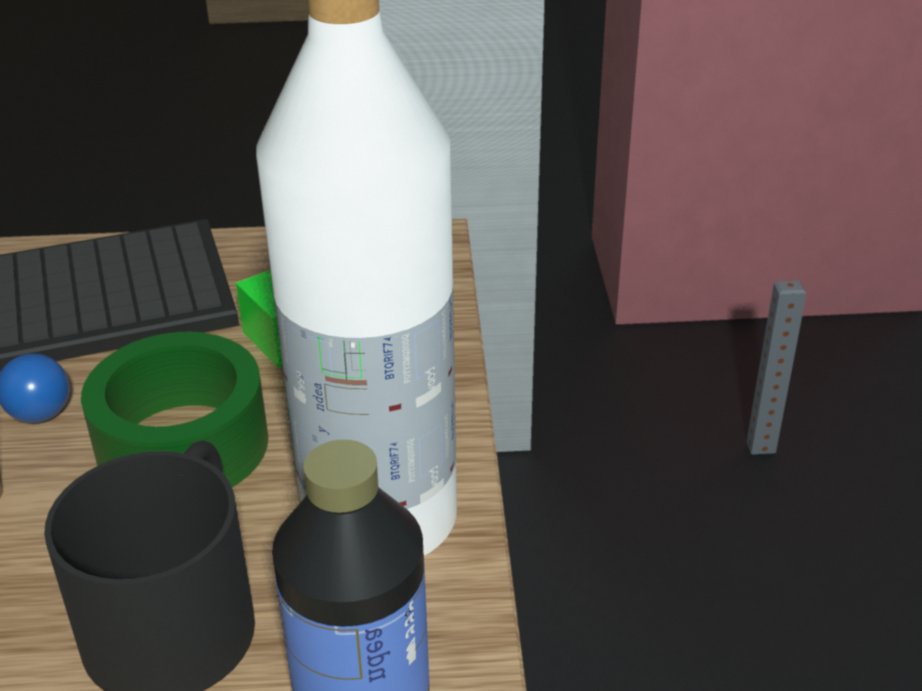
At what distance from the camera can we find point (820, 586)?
1815 millimetres

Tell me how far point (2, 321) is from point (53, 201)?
204.8 centimetres

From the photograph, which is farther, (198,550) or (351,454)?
(198,550)

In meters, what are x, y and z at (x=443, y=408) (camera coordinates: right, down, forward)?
(-0.009, 0.032, 0.623)

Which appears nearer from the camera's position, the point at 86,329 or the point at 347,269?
the point at 347,269

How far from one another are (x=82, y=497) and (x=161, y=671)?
9.3 centimetres

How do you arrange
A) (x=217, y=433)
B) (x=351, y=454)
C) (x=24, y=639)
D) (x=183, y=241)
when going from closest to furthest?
(x=351, y=454) < (x=24, y=639) < (x=217, y=433) < (x=183, y=241)

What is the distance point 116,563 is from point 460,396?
241 mm

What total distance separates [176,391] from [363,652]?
0.296m

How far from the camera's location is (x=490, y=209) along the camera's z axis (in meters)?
1.773

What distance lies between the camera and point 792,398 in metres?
2.166

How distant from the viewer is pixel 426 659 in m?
0.566

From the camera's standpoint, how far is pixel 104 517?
61.8 cm

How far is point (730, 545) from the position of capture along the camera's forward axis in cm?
188.4

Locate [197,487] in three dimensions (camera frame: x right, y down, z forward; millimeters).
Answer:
(-133, 72, 618)

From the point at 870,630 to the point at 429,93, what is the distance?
98.3 centimetres

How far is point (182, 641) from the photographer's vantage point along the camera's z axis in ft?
1.877

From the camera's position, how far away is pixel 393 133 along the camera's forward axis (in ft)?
1.718

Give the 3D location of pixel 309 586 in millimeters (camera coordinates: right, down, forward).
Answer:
(-63, 99, 505)

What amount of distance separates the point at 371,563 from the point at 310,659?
6.1cm

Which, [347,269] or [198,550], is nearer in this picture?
[347,269]

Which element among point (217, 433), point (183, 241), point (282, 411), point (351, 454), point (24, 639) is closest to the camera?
point (351, 454)

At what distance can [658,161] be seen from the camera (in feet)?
7.014
